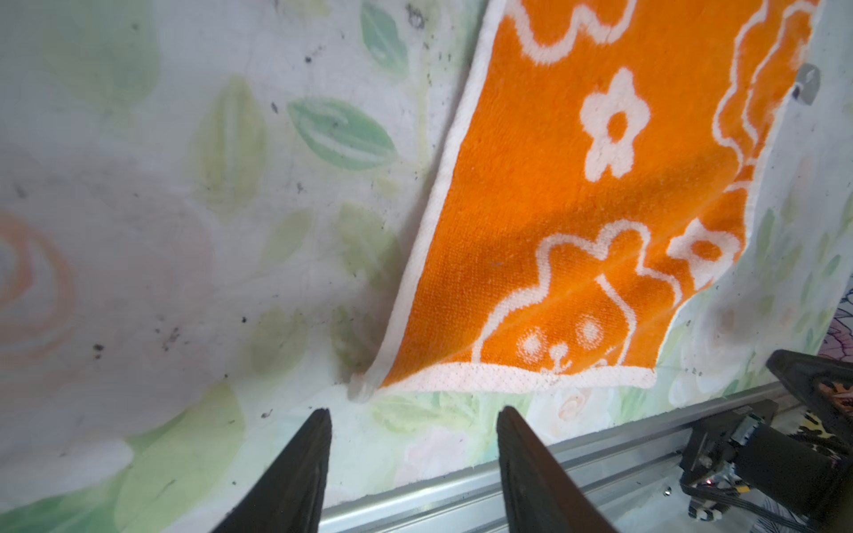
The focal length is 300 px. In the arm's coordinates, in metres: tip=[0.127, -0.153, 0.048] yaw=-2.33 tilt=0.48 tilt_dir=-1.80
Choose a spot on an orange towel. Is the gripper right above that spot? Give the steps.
Orange towel: pixel (587, 217)
Going straight down, the gripper lands at: (378, 367)
Error right in the image ≈ 0.115 m
Error up in the image ≈ 0.054 m
Image right, in the arm's axes = (cos(yaw), sin(yaw)) = (cos(-2.33), sin(-2.33)) = (-0.688, -0.725)
Image up, in the arm's axes = (-sin(yaw), cos(yaw)) = (0.725, -0.688)
Move = error right × image right + error up × image up = 0.115 × (-0.688, -0.725) + 0.054 × (0.725, -0.688) = (-0.040, -0.121) m
New position = tip + move = (0.127, -0.153) + (-0.040, -0.121) = (0.087, -0.274) m
Distance to move = √((-0.040)² + (-0.121)²) = 0.127 m
Lined up (within 0.02 m)? 0.127 ≥ 0.02, so no
